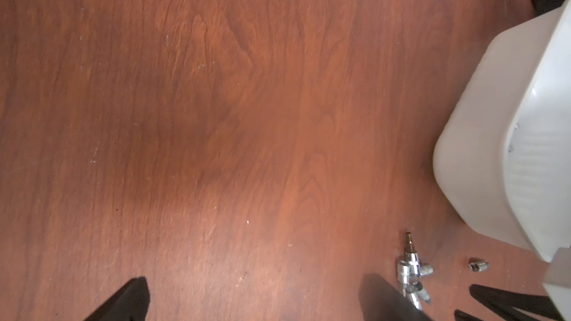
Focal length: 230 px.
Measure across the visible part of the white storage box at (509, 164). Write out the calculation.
True size ≈ 21.0 cm
Opposite edges: (509, 29), (509, 243)
Apparent size = 243 − 29 = 214 px
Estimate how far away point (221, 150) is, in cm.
16.6
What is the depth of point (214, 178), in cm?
16.5
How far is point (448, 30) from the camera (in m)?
0.259
